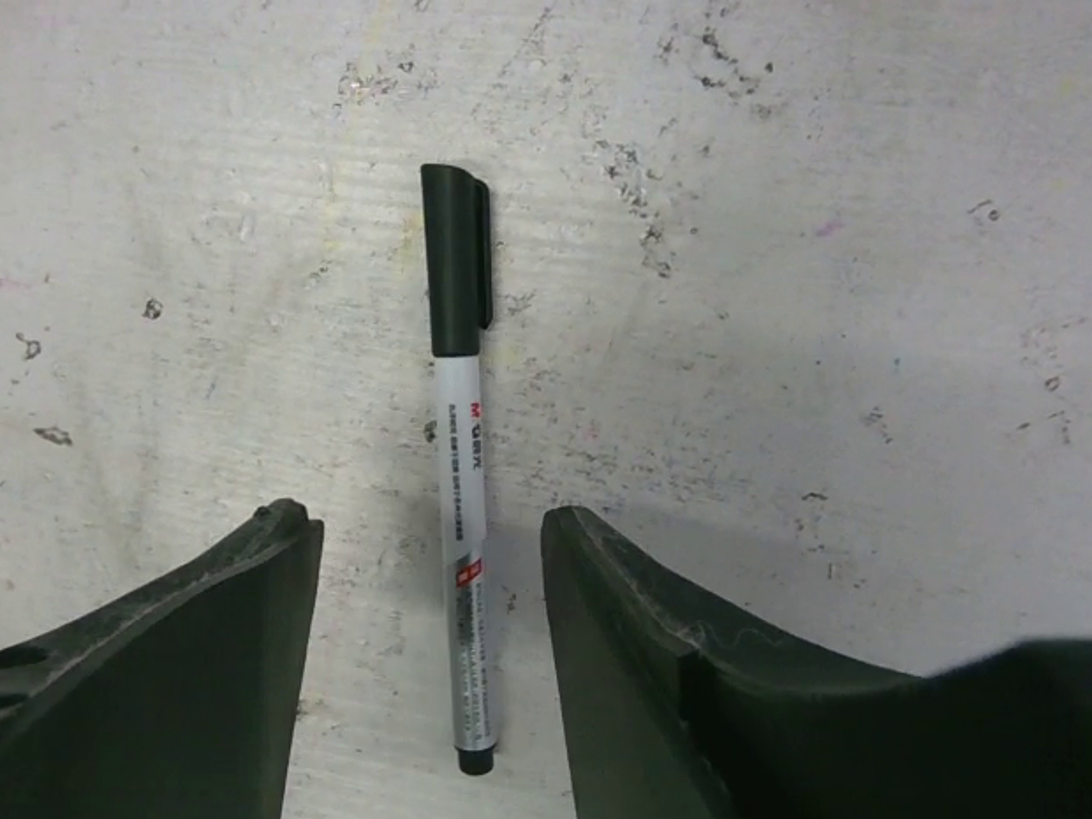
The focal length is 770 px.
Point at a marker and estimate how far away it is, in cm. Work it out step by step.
Position in the image: (458, 476)
Edge pixels: (454, 166), (483, 773)
Apparent size = √((483 − 454)² + (773 − 166)²) = 608 px
Real size ≈ 14.4 cm
Distance = focal length × real size / apparent size = 770 × 14.4 / 608 = 18.2 cm
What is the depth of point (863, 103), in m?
0.16
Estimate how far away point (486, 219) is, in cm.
17.1
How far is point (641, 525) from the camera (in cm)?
17.7
